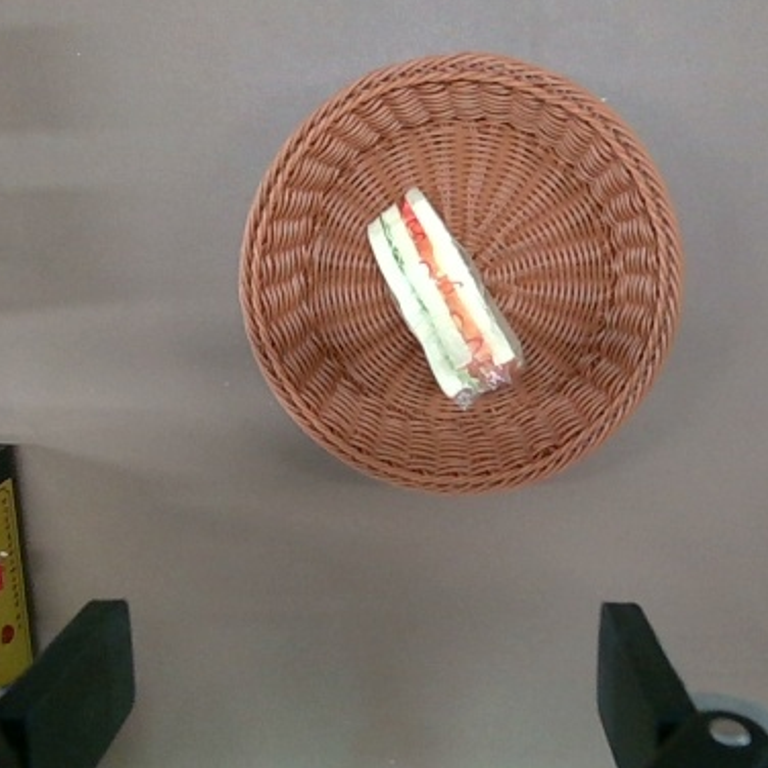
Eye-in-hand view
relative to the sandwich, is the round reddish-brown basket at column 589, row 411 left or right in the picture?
right
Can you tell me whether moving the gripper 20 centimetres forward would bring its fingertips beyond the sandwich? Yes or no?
no
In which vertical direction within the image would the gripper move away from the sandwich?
down
